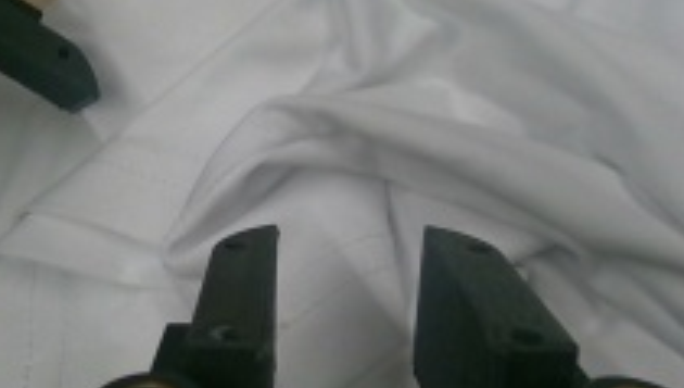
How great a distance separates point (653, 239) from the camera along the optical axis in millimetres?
128

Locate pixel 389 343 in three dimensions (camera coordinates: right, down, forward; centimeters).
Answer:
(0.8, 2.7, 12.5)

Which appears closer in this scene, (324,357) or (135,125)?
(324,357)

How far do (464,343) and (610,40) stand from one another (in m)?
0.092

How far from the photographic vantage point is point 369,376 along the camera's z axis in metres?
0.125

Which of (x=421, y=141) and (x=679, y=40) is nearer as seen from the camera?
(x=421, y=141)

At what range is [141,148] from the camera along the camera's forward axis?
16.4 centimetres

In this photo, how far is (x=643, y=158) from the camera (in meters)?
0.130

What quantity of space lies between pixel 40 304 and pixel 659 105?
0.450 feet

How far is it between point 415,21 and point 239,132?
0.046 metres

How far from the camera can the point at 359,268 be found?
0.432 feet

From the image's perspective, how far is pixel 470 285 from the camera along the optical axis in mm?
87

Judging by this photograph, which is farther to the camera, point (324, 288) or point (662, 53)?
point (662, 53)

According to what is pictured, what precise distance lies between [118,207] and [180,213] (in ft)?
0.057

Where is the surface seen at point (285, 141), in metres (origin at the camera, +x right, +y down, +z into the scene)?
(-0.012, -0.010, 0.145)

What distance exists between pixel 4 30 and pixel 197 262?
6.6 centimetres

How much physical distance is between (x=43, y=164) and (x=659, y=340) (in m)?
0.139

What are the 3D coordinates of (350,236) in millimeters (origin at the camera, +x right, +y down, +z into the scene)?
(1, 8, 136)

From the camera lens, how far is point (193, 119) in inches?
6.53

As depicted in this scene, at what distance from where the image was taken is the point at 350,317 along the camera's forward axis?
127 millimetres

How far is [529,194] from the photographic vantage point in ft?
0.412
